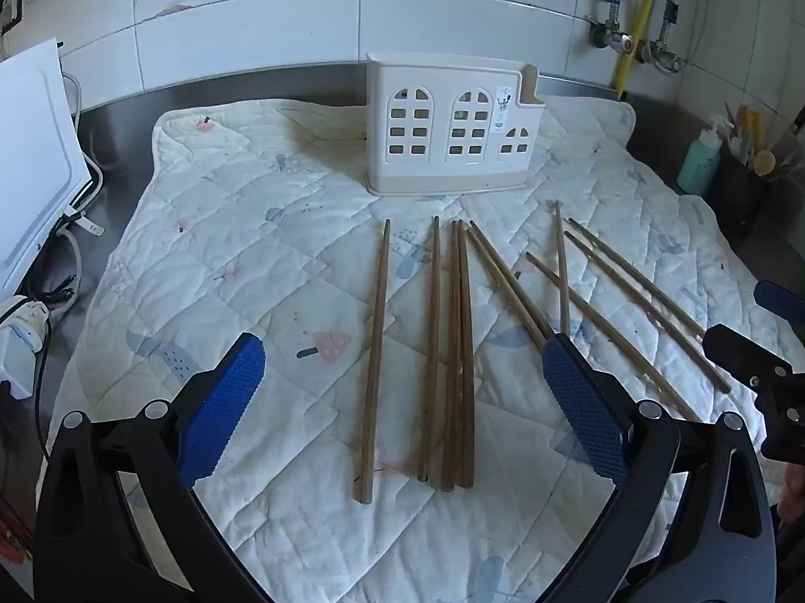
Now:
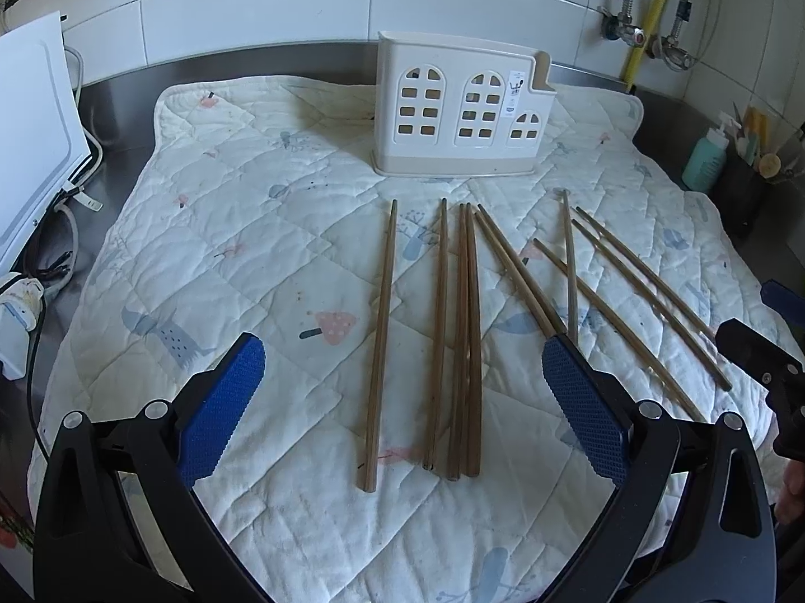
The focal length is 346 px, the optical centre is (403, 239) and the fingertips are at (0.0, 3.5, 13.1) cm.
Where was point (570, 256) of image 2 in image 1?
[563, 268]
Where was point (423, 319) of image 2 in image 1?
[416, 335]
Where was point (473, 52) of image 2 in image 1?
[459, 70]
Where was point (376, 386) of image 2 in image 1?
[371, 401]
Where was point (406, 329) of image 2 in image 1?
[400, 346]
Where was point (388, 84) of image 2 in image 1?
[378, 105]
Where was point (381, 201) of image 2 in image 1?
[375, 221]
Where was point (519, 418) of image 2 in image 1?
[513, 430]
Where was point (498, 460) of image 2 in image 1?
[493, 470]
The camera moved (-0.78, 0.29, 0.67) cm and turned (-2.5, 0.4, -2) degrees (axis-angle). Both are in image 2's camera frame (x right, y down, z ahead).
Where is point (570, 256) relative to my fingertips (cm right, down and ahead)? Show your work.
Match in image 1: (563, 268)
Lens distortion: too large to triangulate
Depth ≈ 27.7 cm
Right of the camera ≈ 14.6 cm
Down from the camera ≈ 1.5 cm
Offset = (right, down, depth) - fingertips = (14.6, 1.5, 27.7) - (0.0, 3.5, 13.1) = (14.6, -2.0, 14.6) cm
Is that point where the fingertips would close? no
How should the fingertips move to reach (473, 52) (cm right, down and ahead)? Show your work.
Match in image 1: (459, 70)
Lens distortion: too large to triangulate
Depth ≈ 27.6 cm
Right of the camera ≈ 6.3 cm
Down from the camera ≈ -17.0 cm
Offset = (right, down, depth) - fingertips = (6.3, -17.0, 27.6) - (0.0, 3.5, 13.1) = (6.3, -20.5, 14.5) cm
Is that point where the fingertips would close? no
